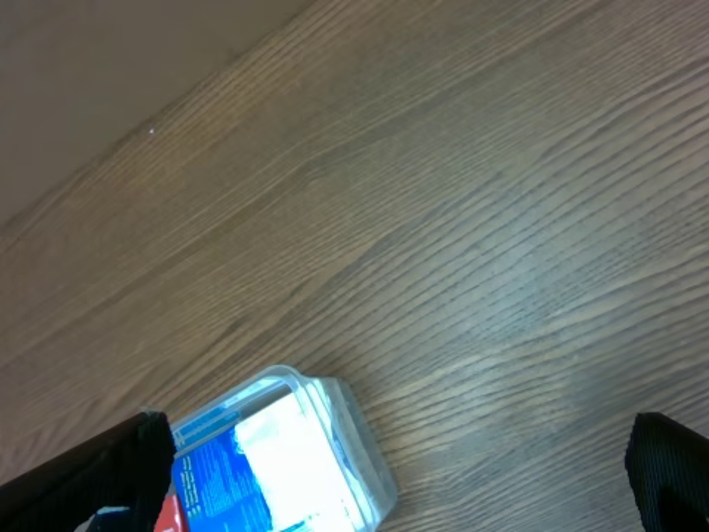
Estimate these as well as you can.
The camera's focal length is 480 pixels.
the container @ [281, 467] offset left or right of the fingertips (cm; positive means left): 8.5
fingers-to-container vertical offset, gripper frame (cm; count up as positive): -21.5
